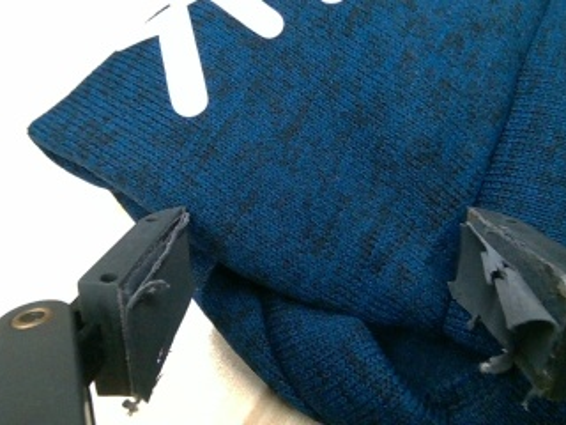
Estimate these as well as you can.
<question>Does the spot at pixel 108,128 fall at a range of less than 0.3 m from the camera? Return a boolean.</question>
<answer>true</answer>
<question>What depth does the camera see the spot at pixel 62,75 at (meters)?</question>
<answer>0.182 m</answer>
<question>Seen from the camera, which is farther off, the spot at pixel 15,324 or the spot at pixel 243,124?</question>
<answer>the spot at pixel 243,124</answer>
